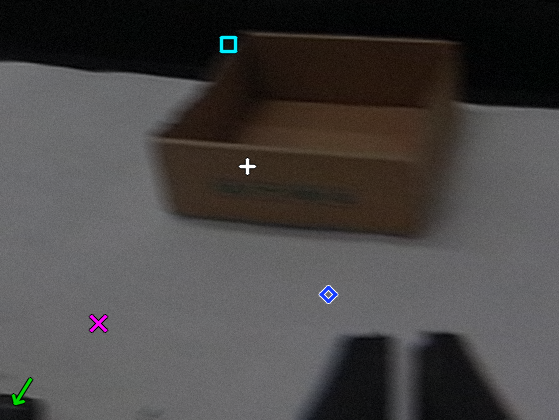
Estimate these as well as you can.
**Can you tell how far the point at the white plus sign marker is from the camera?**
About 515 mm

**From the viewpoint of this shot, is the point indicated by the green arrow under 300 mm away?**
No

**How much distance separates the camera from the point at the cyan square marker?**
About 741 mm

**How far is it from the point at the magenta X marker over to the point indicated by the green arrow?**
About 69 mm

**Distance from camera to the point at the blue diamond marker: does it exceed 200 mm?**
Yes

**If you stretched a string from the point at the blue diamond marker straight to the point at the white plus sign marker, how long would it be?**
About 88 mm

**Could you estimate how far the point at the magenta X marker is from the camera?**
About 484 mm

